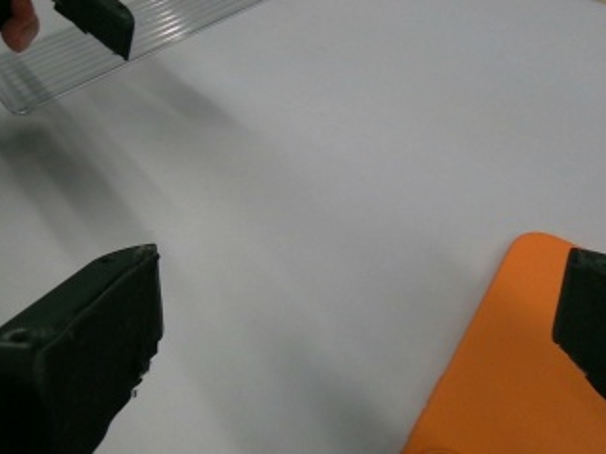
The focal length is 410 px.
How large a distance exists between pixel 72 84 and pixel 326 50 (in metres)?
0.195

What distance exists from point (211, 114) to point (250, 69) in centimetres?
5.5

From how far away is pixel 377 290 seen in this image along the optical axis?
0.184 meters

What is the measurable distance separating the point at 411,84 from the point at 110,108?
0.689 ft

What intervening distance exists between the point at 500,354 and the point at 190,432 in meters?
0.121

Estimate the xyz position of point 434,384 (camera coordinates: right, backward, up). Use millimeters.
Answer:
(51, -157, -61)

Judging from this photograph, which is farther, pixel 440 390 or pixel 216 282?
pixel 216 282

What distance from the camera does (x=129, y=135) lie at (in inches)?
10.72

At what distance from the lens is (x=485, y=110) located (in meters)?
0.249

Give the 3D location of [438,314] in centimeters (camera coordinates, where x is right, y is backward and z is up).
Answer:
(5.8, -17.3, -3.8)

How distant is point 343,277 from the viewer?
190 millimetres

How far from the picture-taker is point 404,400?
0.508 feet

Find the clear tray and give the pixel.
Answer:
(93,46)

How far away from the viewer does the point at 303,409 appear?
15.7cm

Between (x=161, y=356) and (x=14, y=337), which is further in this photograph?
(x=161, y=356)

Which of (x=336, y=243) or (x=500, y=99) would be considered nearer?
(x=336, y=243)

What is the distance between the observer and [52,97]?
0.310m

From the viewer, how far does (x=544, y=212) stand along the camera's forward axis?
0.199 meters
